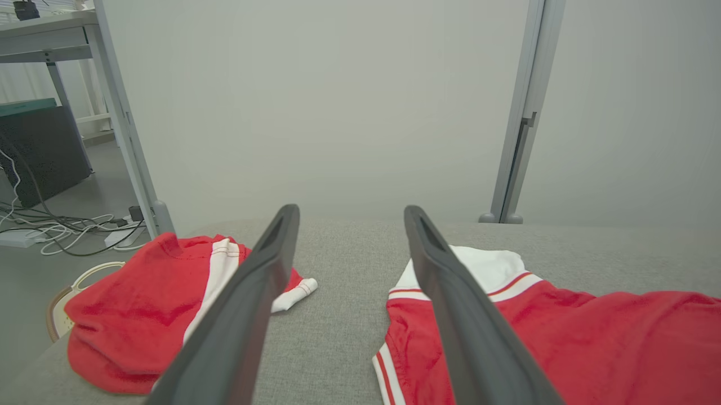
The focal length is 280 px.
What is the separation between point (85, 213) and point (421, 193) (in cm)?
160.6

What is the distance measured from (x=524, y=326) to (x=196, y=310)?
1.004 feet

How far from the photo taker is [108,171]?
1.788 metres

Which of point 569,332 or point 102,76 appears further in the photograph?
point 102,76

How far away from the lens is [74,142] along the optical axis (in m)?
1.523

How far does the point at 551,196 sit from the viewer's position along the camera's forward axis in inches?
27.59

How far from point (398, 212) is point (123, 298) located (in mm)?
611

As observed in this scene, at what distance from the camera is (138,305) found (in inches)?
9.51

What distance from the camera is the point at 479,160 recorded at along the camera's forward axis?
0.682 metres

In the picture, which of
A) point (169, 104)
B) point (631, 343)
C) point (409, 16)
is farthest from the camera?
point (169, 104)

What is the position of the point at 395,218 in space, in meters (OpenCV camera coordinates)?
(0.093, 0.066, 0.770)

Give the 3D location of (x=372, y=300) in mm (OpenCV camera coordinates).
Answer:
(10, 111, 288)

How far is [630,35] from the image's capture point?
1.771 feet

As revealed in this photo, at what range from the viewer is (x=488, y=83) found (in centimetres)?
61.0

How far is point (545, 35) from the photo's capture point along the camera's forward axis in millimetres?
564

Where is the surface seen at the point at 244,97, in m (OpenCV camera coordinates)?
(-0.296, -0.246, 0.681)

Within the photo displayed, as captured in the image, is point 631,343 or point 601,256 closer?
point 631,343

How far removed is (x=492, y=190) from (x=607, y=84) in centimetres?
33.3

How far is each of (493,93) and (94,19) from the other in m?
1.029

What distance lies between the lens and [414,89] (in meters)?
0.632

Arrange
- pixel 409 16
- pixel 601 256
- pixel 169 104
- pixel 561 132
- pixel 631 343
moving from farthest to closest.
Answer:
pixel 169 104 > pixel 561 132 > pixel 409 16 > pixel 601 256 > pixel 631 343

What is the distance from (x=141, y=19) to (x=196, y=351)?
0.887 meters

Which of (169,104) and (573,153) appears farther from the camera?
(169,104)
